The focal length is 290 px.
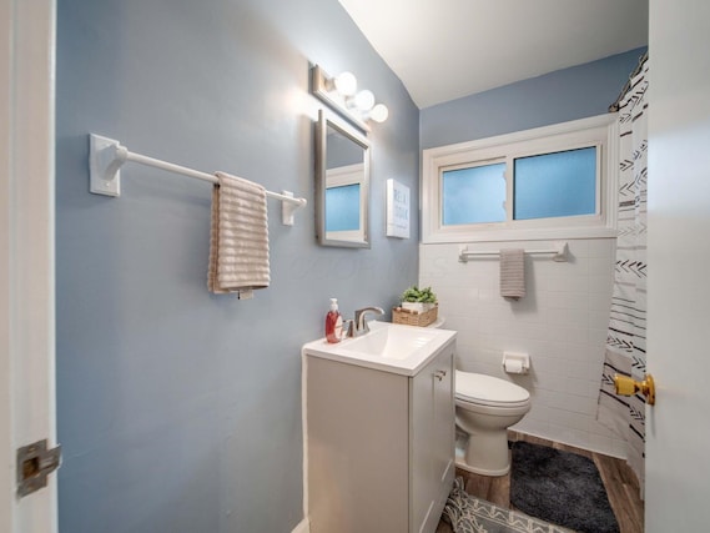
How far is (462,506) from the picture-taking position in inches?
55.2

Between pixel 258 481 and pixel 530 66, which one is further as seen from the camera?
pixel 530 66

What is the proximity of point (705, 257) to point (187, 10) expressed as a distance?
4.29 ft

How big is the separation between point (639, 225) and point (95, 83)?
7.03 feet

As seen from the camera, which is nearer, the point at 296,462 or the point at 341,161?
the point at 296,462

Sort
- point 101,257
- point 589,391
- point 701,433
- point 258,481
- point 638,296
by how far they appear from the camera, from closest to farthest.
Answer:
point 701,433
point 101,257
point 258,481
point 638,296
point 589,391

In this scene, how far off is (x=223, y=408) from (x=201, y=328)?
0.28m

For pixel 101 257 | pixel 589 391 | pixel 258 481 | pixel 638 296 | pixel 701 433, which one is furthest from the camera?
pixel 589 391

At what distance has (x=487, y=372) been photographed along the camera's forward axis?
82.9 inches

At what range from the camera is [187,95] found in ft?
2.79

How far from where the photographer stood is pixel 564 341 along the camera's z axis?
1868mm

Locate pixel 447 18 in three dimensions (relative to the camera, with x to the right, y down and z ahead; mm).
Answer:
(500, -1330, 1536)

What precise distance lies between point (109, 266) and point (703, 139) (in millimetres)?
1153

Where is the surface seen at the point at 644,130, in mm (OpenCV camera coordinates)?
(1397, -654, 1333)

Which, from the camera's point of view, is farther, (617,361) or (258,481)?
(617,361)

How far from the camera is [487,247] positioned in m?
2.11

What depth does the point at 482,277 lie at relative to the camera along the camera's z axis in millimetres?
2137

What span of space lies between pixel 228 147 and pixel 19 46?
1.95 ft

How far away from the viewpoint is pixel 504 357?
2.00m

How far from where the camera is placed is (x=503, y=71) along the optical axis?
1.94 m

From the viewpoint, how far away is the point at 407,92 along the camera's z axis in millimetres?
2179

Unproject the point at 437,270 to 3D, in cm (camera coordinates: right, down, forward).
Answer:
(67, 3, 232)

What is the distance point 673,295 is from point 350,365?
91 centimetres
